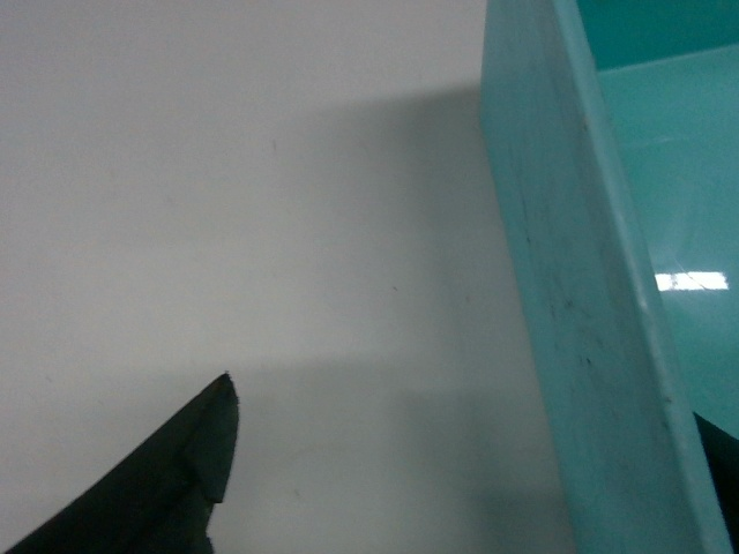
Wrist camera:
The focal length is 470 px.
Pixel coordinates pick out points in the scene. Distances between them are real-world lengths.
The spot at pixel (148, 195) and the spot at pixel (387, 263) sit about 9.7 centimetres from each other.
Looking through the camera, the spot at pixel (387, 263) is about 16.8 centimetres away.
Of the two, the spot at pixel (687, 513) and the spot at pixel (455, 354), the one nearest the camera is the spot at pixel (687, 513).
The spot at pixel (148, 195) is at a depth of 18.1 centimetres.
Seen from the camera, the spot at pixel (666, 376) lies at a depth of 6.0 centimetres.
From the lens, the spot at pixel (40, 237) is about 18.1 centimetres away.
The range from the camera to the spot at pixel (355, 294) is 16.6 centimetres.
